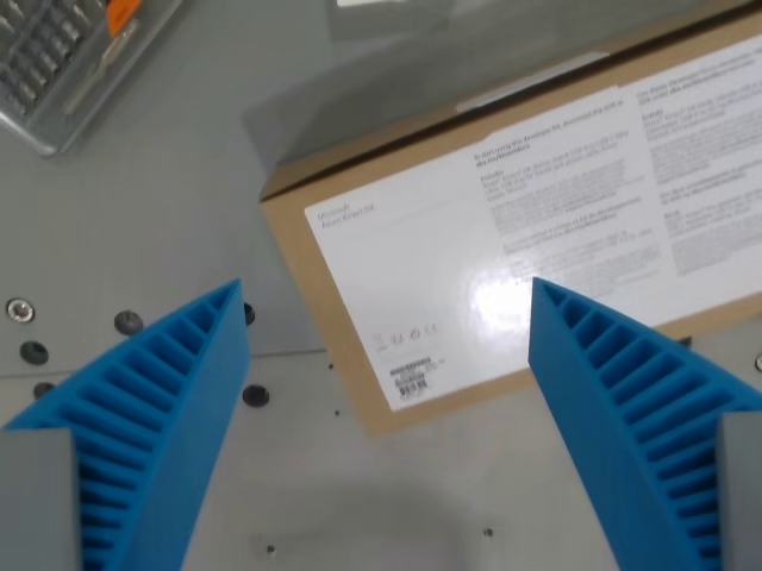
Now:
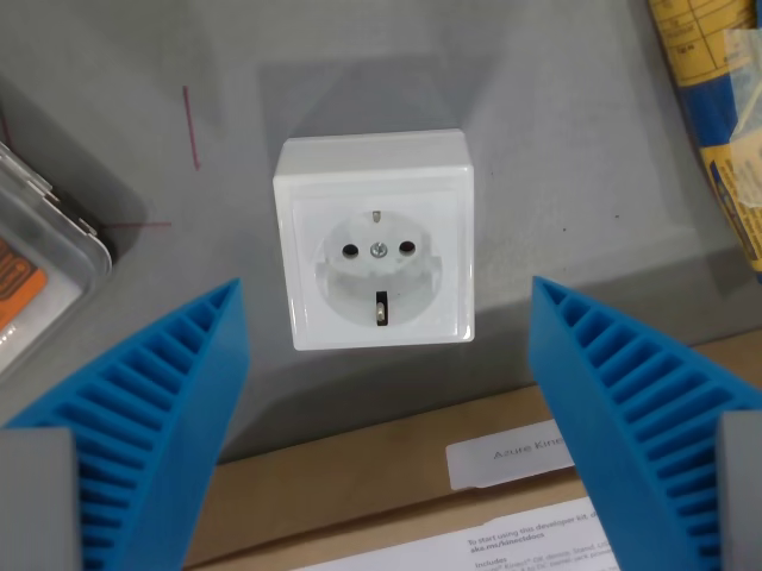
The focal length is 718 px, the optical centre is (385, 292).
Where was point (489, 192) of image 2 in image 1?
out of view
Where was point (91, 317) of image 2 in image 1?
[184, 32]
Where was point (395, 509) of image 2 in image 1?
[420, 133]
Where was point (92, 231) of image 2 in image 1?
out of view
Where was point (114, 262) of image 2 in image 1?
out of view
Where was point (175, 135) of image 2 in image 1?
out of view
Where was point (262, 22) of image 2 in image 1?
out of view
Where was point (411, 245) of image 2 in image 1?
out of view
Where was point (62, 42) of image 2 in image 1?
out of view
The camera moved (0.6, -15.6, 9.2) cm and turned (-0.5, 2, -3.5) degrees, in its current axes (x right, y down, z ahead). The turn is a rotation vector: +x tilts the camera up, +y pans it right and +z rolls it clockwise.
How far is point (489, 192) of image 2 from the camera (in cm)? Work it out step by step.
Match in image 1: out of view, so can't triangulate
Depth by eye ≈ 26.6 cm
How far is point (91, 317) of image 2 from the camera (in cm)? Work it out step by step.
Match in image 1: (184, 32)
Lens distortion: small
With the camera's turn undone = (184, 32) rotated by (0.5, -2, 3.5) degrees = (173, 9)
Disparity in y = 9 - 317 = -308 px
Pixels from centre = 9 - 292 = -283 px
Depth = (focal length × move down - pixels from centre × move ahead) / disparity = (718 × (-15.6) - (-283) × 9.2) / (-308) = (-11200.8 - (-2603.6)) / (-308) = -8597.2 / (-308) = 27.9 cm
